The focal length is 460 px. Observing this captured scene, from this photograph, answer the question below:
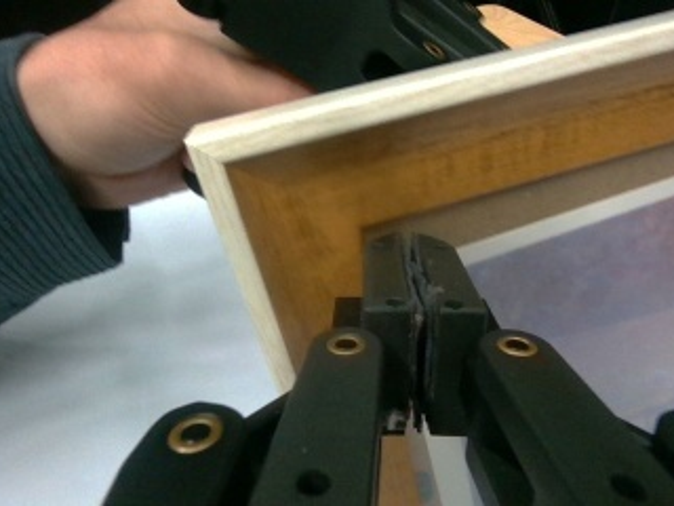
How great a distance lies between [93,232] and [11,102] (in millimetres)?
53

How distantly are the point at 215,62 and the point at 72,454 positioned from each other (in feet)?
0.73

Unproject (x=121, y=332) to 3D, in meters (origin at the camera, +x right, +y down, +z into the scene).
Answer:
(-0.133, 0.049, 0.289)

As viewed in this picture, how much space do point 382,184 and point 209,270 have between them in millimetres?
226

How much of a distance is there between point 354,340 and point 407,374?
1.4 cm

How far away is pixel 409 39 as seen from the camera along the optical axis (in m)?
0.11

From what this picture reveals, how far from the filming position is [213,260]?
31.6 centimetres

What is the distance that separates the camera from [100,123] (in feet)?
0.46

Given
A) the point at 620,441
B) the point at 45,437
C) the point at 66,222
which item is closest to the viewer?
the point at 620,441

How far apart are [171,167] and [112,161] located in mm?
24

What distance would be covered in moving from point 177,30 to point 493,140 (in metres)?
0.09

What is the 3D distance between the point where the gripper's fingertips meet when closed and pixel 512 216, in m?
0.04

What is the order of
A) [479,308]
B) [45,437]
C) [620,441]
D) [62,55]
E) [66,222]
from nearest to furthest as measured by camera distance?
[620,441] → [479,308] → [62,55] → [66,222] → [45,437]

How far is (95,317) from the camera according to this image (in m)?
0.30

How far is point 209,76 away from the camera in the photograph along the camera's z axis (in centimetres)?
12.6

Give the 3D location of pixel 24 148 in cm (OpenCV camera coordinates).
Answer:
(-9.7, -3.2, 14.6)

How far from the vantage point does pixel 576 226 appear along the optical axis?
12.3cm

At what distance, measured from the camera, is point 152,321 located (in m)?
0.29

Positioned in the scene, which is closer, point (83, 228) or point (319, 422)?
point (319, 422)

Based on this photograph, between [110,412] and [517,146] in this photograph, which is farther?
[110,412]

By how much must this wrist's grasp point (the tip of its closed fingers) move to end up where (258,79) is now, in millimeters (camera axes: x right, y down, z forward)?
(-36, -53, 13)

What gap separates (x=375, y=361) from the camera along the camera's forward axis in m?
0.07

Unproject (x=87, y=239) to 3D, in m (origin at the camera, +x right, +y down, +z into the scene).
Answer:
(-0.088, -0.005, 0.166)

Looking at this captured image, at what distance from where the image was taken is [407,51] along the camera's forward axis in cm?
10.4

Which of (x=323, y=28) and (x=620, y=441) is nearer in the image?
(x=620, y=441)

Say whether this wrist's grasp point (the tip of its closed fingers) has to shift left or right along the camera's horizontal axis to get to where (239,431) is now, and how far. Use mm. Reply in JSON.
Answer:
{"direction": "left", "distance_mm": 27}

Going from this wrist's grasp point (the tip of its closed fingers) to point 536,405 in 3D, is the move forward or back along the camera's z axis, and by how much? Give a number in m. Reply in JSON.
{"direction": "back", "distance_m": 0.054}
